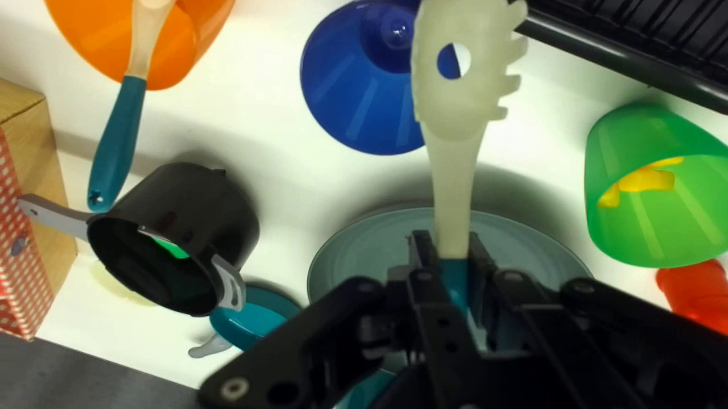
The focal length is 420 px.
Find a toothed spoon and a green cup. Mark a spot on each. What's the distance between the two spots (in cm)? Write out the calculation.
Toothed spoon: pixel (455, 165), depth ≈ 14.6 cm
Green cup: pixel (635, 137), depth ≈ 21.9 cm
Offset in the image plane ≈ 11.2 cm
Depth offset = 21.9 - 14.6 = 7.3 cm
Straight-line distance = √(offset in the image plane² + depth offset²) = √(11.2² + 7.3²) = 13.4 cm
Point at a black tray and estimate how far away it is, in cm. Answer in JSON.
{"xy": [625, 59], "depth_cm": 21.6}
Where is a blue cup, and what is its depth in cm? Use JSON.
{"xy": [358, 101], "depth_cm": 24.0}
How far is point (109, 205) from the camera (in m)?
0.214
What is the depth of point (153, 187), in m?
0.319
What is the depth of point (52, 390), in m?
1.034
